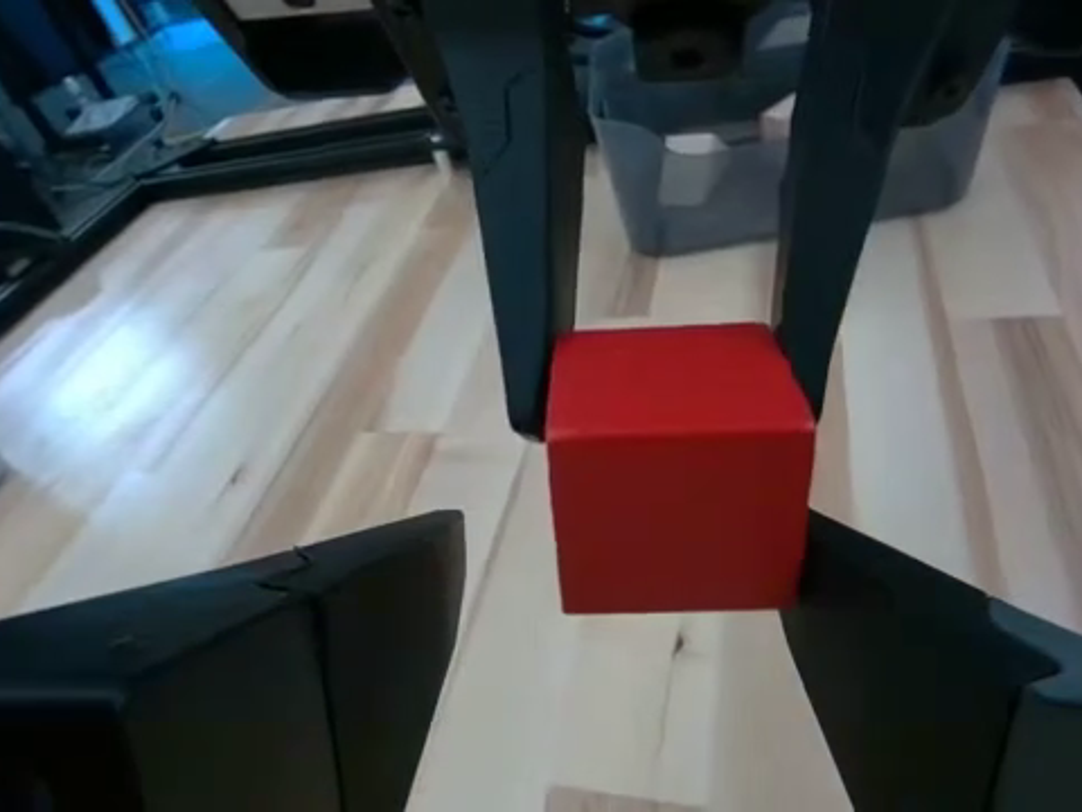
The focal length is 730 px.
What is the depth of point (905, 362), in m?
0.306
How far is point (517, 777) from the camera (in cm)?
22.3
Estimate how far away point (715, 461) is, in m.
0.087
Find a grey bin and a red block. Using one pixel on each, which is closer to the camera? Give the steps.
Grey bin: at (697, 199), depth ~ 38.3 cm
Red block: at (681, 425), depth ~ 8.7 cm
Compare the depths: 8.7 < 38.3
Closer: red block
